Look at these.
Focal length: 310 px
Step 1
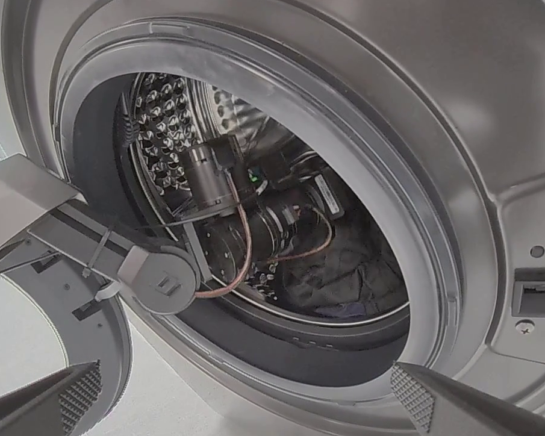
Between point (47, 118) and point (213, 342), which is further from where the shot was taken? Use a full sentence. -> Comparing how far point (213, 342) and point (47, 118) are from the camera, the farther is point (213, 342).
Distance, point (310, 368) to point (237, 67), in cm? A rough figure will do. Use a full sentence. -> In the real scene, point (310, 368) and point (237, 67) are separated by 27 cm, point to point.
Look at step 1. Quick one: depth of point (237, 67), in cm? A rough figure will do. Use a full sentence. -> Point (237, 67) sits 11 cm from the camera.
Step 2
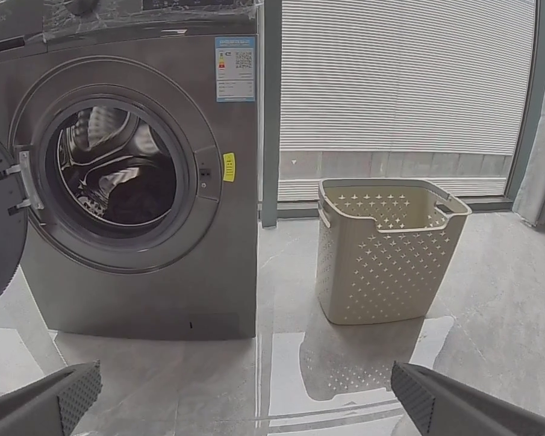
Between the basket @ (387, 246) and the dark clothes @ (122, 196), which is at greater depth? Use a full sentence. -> Seen from the camera, of the basket @ (387, 246) and the dark clothes @ (122, 196) the further one is the basket.
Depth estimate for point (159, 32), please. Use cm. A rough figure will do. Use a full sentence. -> Measured from the camera, point (159, 32) is 45 cm away.
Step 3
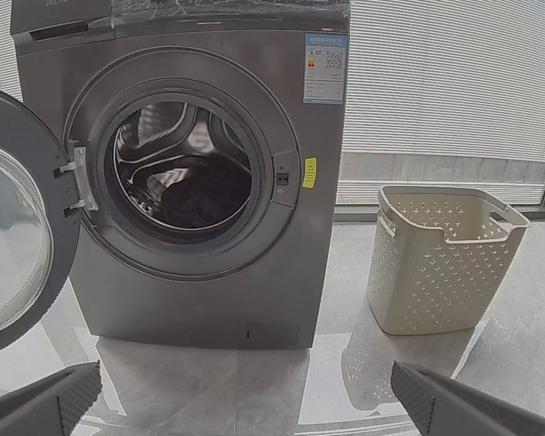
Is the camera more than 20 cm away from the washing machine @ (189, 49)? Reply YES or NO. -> YES.
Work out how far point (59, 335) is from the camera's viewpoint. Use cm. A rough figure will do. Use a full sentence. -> The range from the camera to point (59, 335) is 74 cm.
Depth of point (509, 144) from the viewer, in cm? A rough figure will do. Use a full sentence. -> The camera sees point (509, 144) at a depth of 140 cm.
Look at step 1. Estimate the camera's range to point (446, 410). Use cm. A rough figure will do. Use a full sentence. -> The distance from the camera to point (446, 410) is 7 cm.
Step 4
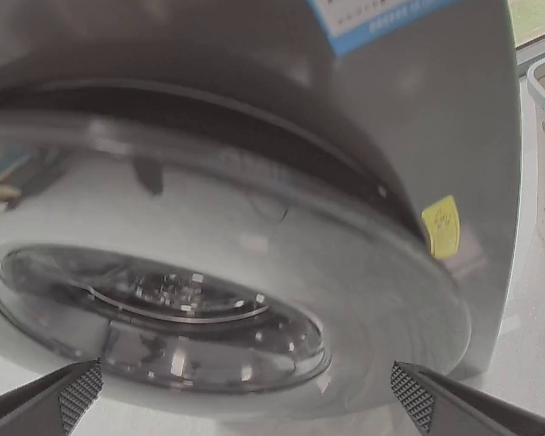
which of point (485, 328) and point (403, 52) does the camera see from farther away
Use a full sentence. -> Of point (485, 328) and point (403, 52), the more remote from the camera is point (485, 328).
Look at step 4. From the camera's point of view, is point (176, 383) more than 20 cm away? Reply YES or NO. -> YES.
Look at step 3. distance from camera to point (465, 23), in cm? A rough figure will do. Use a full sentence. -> Seen from the camera, point (465, 23) lies at a depth of 110 cm.
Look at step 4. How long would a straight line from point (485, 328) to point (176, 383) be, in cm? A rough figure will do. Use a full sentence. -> Point (176, 383) lies at a distance from point (485, 328) of about 37 cm.
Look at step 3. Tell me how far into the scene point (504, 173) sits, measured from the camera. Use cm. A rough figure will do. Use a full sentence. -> Point (504, 173) lies at roughly 148 cm from the camera.
